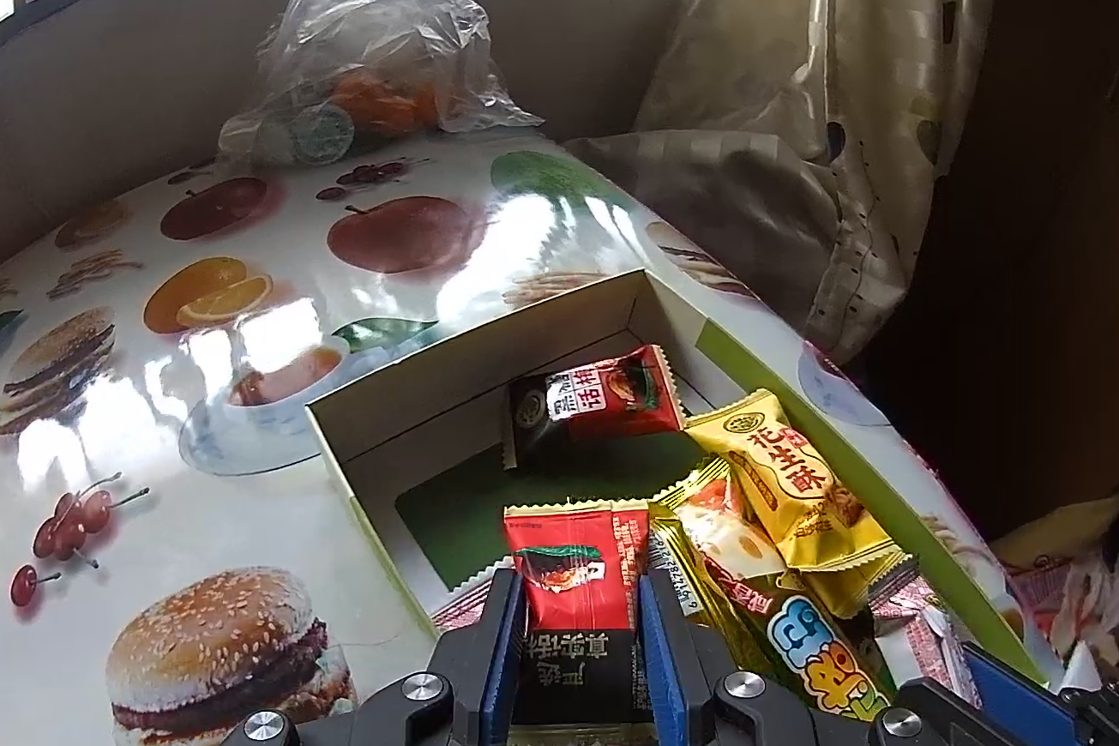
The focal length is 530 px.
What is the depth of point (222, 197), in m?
0.278
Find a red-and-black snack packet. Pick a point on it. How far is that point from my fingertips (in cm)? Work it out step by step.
Where the fingertips would meet: pixel (575, 590), depth: about 13.1 cm
Red-and-black snack packet: pixel (620, 397), depth: about 18.3 cm
Ahead = object depth - fingertip depth = 18.3 - 13.1 = 5.2 cm
Right of the fingertips: about 1.6 cm
Down from the fingertips: about -5.4 cm
Distance = sqrt(ahead^2 + right^2 + down^2) = sqrt(5.2^2 + 1.6^2 + (-5.4)^2) = 7.7 cm
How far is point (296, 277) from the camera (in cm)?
23.5
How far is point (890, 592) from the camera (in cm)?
13.1
